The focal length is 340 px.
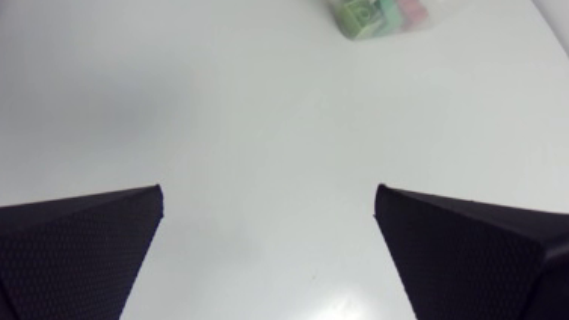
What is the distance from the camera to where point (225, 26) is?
30.0 cm

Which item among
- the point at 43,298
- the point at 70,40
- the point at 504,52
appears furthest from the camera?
the point at 504,52

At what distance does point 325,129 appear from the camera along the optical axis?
0.30m

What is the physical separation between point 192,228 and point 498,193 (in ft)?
1.08

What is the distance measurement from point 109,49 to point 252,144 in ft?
0.51

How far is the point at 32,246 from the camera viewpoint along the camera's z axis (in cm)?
4.6

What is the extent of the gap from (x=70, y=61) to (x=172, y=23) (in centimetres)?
10.4

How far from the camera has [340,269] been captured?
28.2cm

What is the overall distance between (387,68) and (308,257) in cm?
20.2

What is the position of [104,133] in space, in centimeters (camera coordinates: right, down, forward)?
(-14.7, -1.8, 25.5)

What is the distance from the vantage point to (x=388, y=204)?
0.325 feet

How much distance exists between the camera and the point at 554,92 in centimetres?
41.8

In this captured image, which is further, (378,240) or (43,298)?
(378,240)

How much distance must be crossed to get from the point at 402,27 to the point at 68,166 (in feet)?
1.13

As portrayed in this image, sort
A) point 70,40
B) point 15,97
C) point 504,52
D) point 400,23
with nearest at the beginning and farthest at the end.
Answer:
point 15,97, point 70,40, point 400,23, point 504,52

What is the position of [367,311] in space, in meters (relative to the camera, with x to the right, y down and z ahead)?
(0.073, 0.137, 0.280)

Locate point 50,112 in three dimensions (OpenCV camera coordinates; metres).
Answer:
(-0.201, -0.034, 0.245)

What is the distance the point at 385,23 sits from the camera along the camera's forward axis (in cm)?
29.6

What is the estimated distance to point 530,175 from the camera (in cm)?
36.4

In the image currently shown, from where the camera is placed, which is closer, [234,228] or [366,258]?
[234,228]

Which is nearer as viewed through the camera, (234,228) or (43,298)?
(43,298)

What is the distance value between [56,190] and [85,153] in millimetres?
41

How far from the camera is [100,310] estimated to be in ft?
0.22
